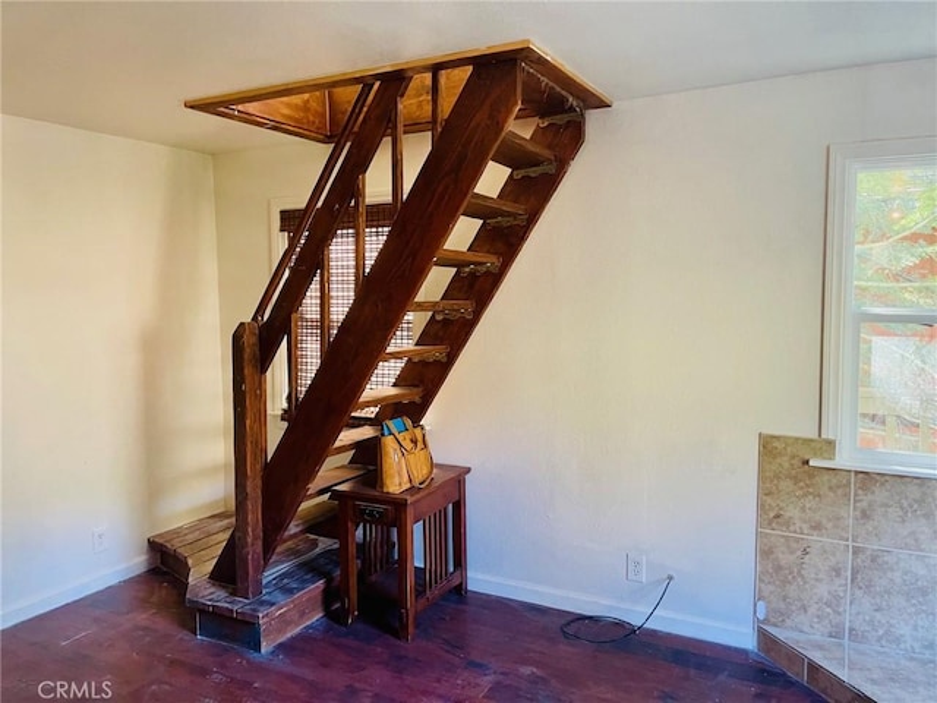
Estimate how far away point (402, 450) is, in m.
3.137
